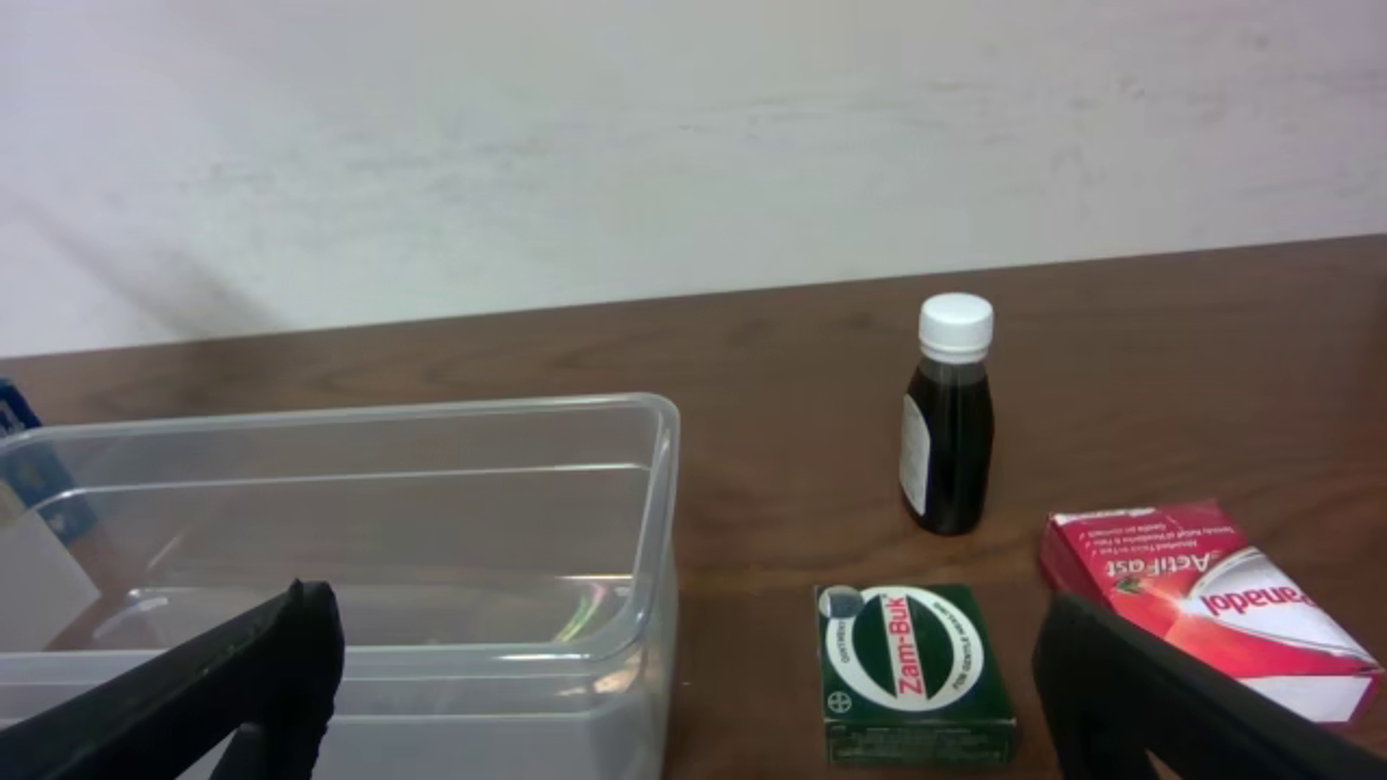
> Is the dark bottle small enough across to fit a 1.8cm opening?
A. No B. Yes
A
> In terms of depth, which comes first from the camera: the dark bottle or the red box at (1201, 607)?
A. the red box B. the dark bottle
A
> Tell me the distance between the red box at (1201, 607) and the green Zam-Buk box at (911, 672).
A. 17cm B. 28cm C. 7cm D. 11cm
D
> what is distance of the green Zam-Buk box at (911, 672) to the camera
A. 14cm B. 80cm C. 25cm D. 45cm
C
